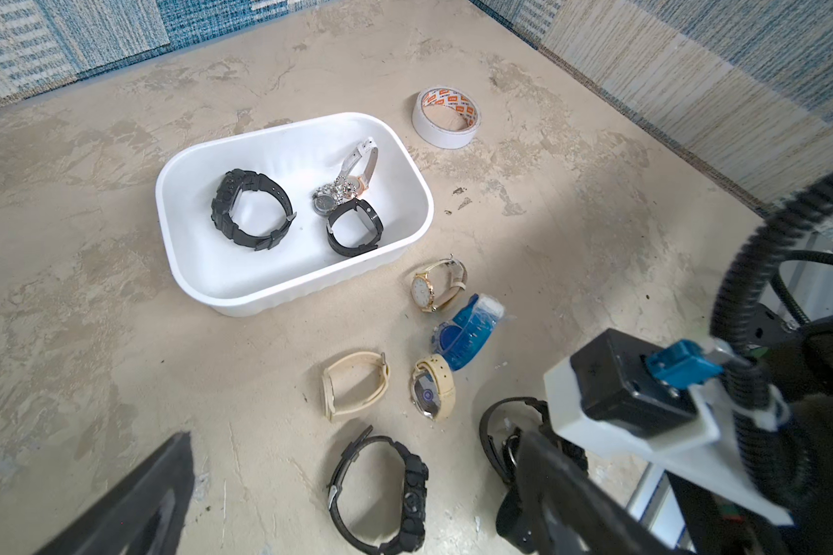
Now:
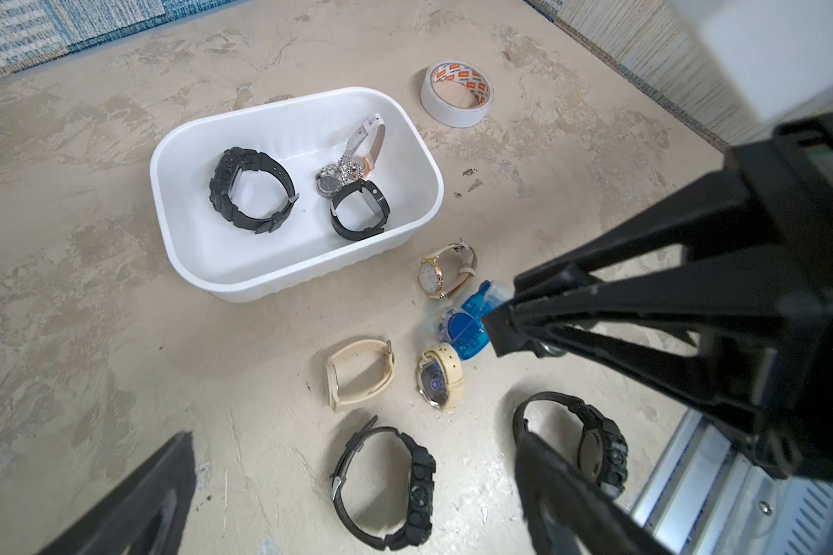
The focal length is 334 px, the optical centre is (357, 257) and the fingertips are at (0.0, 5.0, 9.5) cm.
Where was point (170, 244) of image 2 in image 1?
[174, 260]
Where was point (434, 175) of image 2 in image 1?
[424, 194]
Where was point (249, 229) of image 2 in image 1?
[248, 246]
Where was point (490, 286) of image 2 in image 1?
[478, 300]
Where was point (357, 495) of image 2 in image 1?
[353, 504]
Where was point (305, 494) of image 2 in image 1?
[302, 504]
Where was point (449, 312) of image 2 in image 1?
[441, 325]
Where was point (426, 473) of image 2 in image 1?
[419, 480]
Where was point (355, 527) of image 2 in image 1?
[351, 536]
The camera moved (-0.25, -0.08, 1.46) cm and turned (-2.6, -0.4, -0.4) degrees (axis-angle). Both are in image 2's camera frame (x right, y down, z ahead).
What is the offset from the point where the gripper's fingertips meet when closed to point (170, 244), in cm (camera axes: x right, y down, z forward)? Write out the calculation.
Same point in image 1: (174, 260)
Lens distortion: small
Corrected for the turn = (174, 260) rotated by (2.6, 0.4, 0.4) degrees = (177, 244)
Parallax in x = 177 − 170 = 7 px, too small to triangulate
Estimated depth ≈ 25.1 cm
Right of the camera = (x − centre x) × depth ÷ focal length = (170 − 357) × 25.1 ÷ 334 = -14.1 cm
Down from the camera = (y − centre y) × depth ÷ focal length = (244 − 257) × 25.1 ÷ 334 = -1.0 cm
Offset = (right, down, depth) − fingertips = (-14.1, -1.0, 25.1) − (0.0, 5.0, 9.5) = (-14.1, -6.0, 15.6) cm
Is that point where the fingertips would close? no
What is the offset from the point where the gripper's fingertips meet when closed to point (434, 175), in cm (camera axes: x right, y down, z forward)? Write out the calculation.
Same point in image 1: (424, 194)
Lens distortion: small
Corrected for the turn = (424, 194) rotated by (2.6, 0.4, 0.4) degrees = (428, 179)
Parallax in x = 428 − 434 = -6 px, too small to triangulate
Estimated depth ≈ 30.9 cm
Right of the camera ≈ 7.1 cm
Down from the camera ≈ -7.1 cm
Offset = (right, down, depth) − fingertips = (7.1, -7.1, 30.9) − (0.0, 5.0, 9.5) = (7.1, -12.1, 21.4) cm
Is that point where the fingertips would close? no
